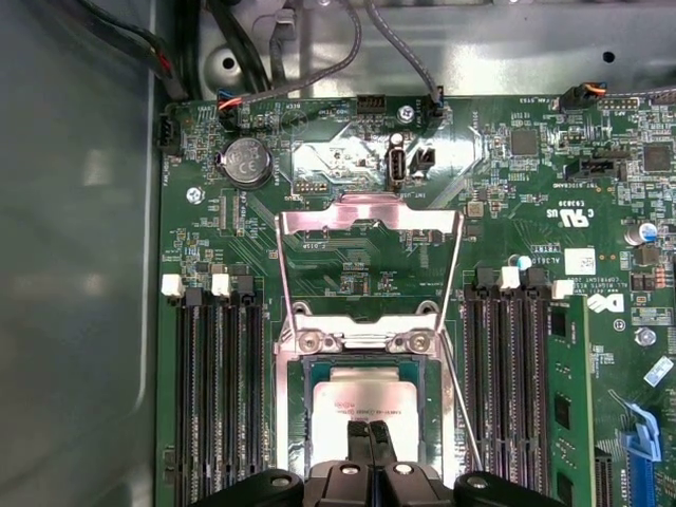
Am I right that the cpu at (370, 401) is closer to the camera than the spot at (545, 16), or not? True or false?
true

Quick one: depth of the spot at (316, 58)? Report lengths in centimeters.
20.4 centimeters

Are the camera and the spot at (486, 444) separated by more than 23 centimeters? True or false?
false

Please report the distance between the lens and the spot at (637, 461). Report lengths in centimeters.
17.0 centimeters

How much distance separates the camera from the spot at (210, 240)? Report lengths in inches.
7.3 inches

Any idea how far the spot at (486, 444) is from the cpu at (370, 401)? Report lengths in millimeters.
53 millimeters

